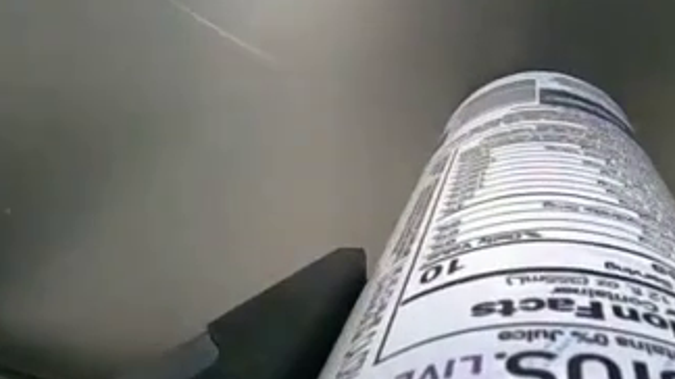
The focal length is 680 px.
Is pixel x=138, y=48 nearer to the point the photo was taken from than pixel x=117, y=302? True or false? Answer: true
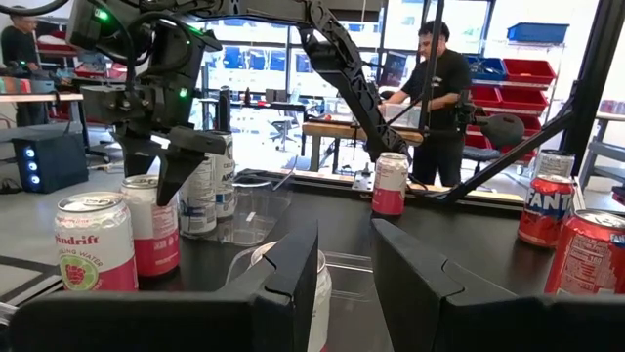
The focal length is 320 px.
Is pixel x=270, y=266 nearer to the point the photo was taken from than pixel x=62, y=173? True or false? Answer: true
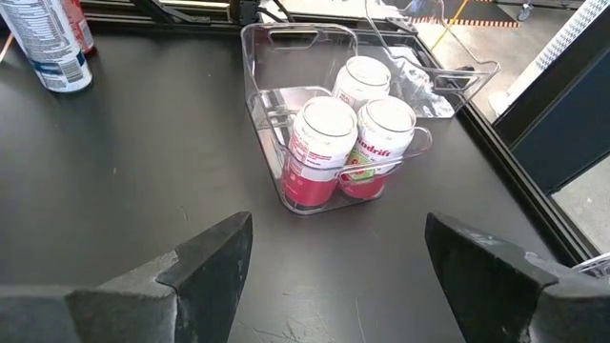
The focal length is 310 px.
Is pixel x=257, y=63 nearer to the point the photo was taken from than pixel x=32, y=88? True or false? Answer: false
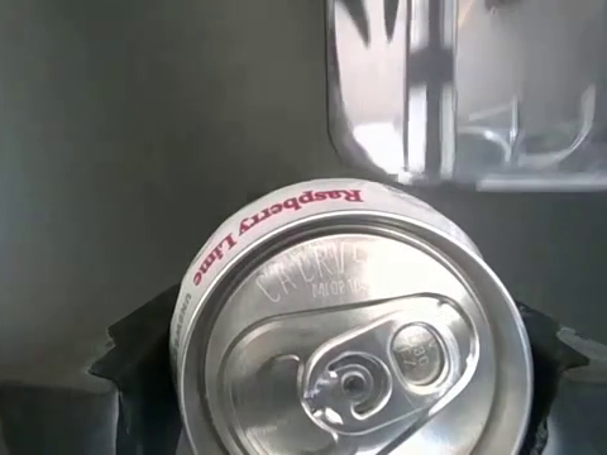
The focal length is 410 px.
Is pixel x=383, y=114 nearer to the point the photo was taken from than pixel x=405, y=281? True or false? Answer: false
